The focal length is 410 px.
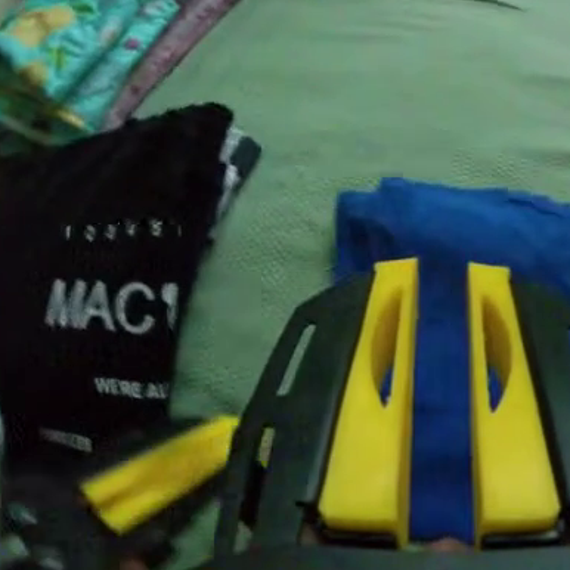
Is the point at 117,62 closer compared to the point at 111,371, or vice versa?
the point at 111,371

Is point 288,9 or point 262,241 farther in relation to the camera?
point 288,9

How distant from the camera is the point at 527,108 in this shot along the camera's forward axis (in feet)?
1.45

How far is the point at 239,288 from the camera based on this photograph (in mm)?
470

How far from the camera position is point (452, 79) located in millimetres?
507

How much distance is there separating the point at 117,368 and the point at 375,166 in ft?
1.17

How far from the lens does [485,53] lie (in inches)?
20.26

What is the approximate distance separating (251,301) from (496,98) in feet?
1.34

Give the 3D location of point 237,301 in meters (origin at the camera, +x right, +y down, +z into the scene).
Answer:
(-0.053, 0.018, 0.464)

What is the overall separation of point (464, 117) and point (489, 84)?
8.0cm

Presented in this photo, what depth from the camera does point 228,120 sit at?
47.6 centimetres

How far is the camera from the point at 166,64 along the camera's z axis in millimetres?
758

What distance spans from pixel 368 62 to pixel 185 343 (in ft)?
1.55

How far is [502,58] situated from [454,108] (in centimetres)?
14.5

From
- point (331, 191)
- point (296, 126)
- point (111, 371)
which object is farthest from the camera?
point (296, 126)

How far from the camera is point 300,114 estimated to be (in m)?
0.57

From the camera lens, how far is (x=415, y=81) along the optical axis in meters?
0.53

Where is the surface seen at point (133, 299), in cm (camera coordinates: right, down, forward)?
(-14.8, 1.3, 40.4)

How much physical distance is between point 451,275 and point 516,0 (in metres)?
0.61

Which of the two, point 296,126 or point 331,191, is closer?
point 331,191

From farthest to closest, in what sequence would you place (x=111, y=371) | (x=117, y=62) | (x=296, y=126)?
(x=117, y=62)
(x=296, y=126)
(x=111, y=371)

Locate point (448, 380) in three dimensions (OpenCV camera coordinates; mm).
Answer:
(136, 84, 330)

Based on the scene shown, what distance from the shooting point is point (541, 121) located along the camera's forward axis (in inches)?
16.76
